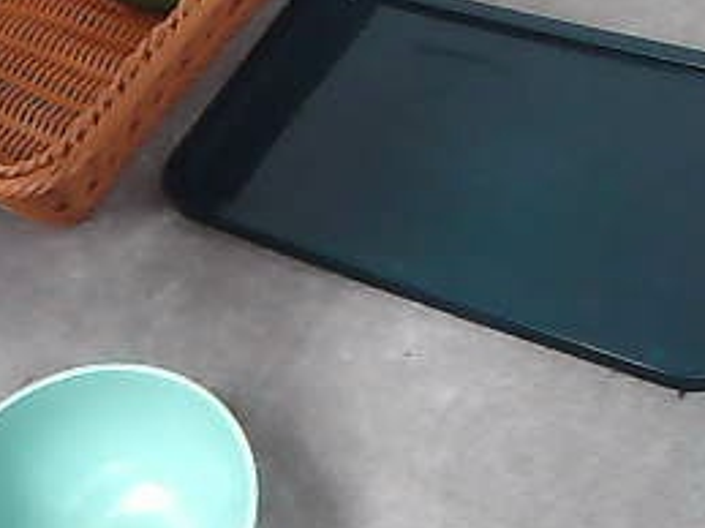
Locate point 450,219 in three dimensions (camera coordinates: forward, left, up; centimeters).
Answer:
(52.8, -4.1, 1.9)

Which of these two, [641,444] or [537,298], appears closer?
[641,444]

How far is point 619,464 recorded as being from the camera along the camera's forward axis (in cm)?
45.3

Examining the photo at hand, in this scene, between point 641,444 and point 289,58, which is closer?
point 641,444

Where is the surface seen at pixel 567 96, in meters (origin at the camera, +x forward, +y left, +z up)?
(0.563, -0.094, 0.073)

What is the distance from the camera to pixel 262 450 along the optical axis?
1.563 feet

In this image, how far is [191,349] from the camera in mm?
510

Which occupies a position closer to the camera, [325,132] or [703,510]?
[703,510]

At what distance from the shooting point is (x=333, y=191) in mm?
547

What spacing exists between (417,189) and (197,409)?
0.16 metres

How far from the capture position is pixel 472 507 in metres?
0.45

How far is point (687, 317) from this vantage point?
0.48m

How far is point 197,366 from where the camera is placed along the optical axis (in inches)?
19.86

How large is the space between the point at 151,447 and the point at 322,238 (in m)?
0.13

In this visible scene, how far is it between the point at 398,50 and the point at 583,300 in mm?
168

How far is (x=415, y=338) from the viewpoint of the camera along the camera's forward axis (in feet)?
1.64

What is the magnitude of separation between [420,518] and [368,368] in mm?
70
